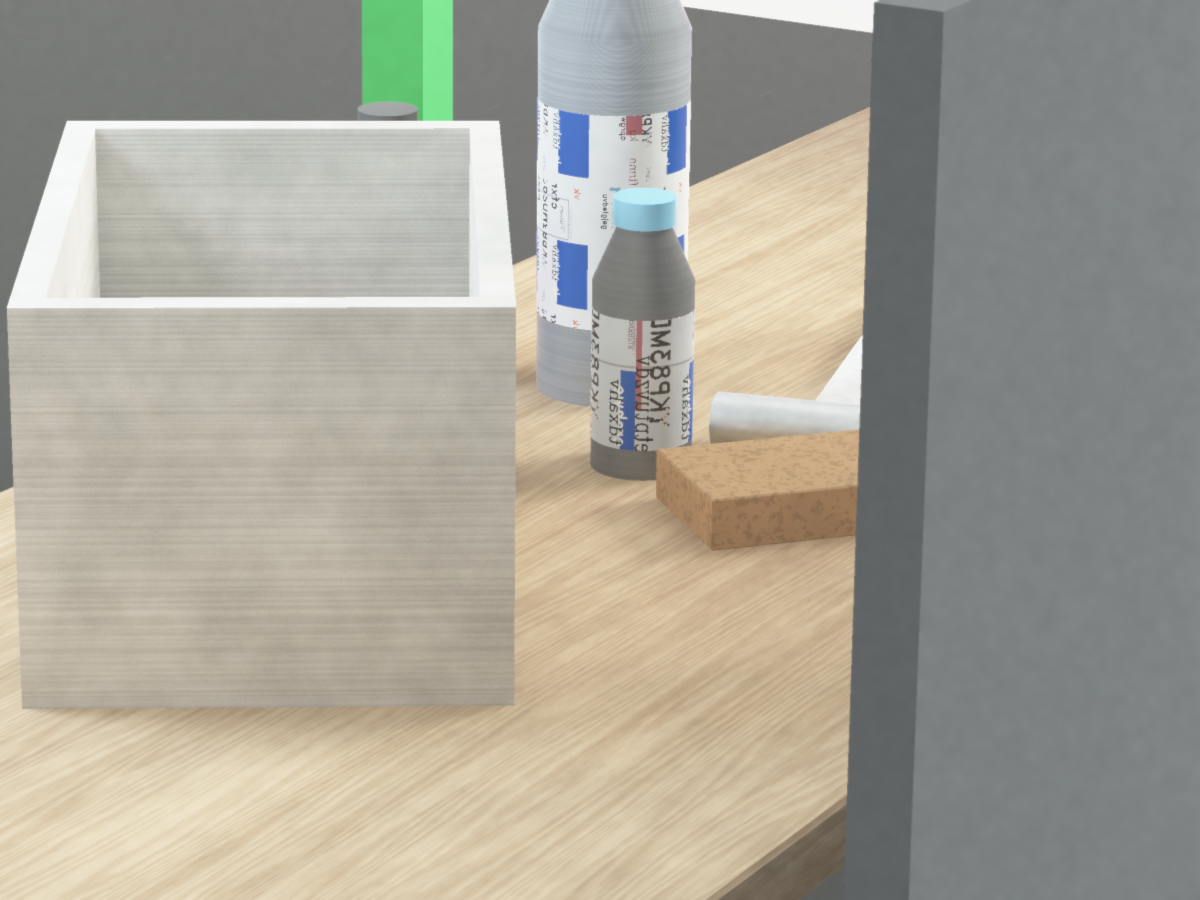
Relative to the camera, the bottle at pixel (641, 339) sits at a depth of 1.9 meters.
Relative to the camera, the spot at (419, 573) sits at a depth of 1.6 meters.
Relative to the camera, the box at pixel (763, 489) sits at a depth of 1.8 meters.
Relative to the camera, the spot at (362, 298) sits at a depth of 1.6 meters.
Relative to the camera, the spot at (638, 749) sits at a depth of 1.6 meters.
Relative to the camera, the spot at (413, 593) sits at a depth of 1.6 meters.
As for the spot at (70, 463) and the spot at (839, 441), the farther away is the spot at (839, 441).
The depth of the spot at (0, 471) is 4.7 meters.
